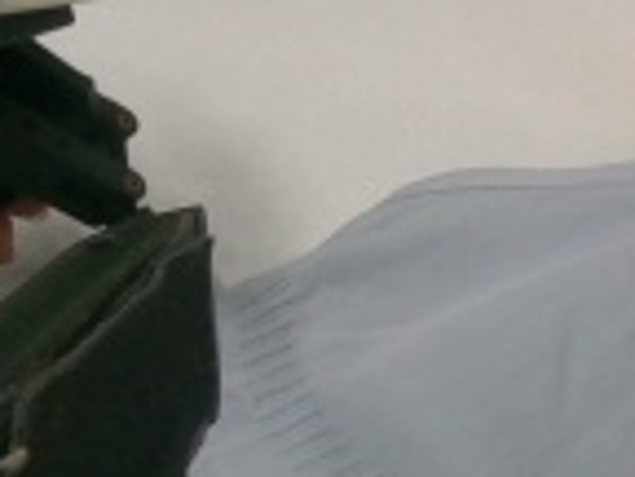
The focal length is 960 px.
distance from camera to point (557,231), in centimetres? Maybe 25.7 centimetres.
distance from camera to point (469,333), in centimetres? Maybe 24.0 centimetres.
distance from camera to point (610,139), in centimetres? Maybe 36.0 centimetres.
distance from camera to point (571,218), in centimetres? Maybe 26.0 centimetres.
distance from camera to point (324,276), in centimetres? Maybe 26.5 centimetres.
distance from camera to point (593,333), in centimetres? Maybe 22.6 centimetres.
